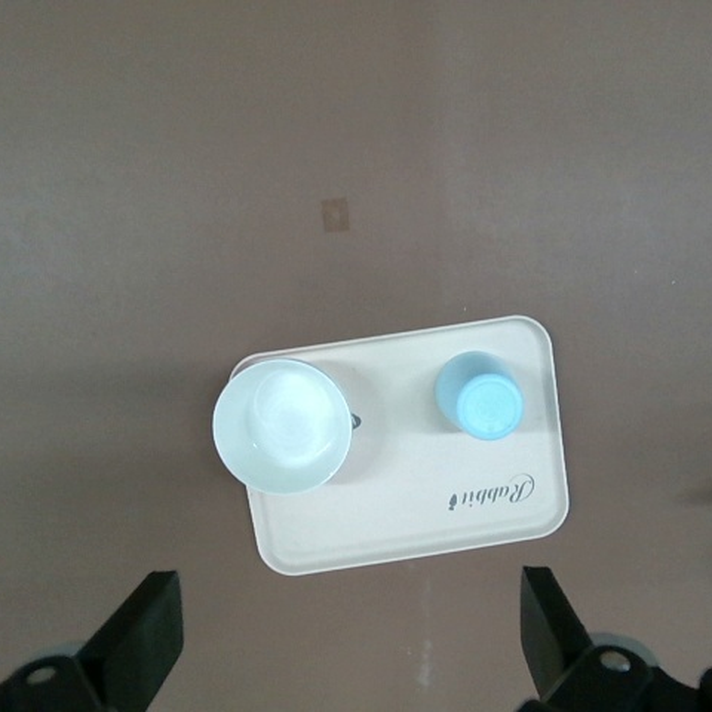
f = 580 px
Sliding the light blue cup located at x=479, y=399 straight sideways out of the frame, which way is the shorter trip, right or left?
(1) left
(2) right
Answer: (2)
Which direction, left or right, would the light blue cup travel in this view if relocated to the gripper's other side?
(1) right
(2) left
Answer: (2)
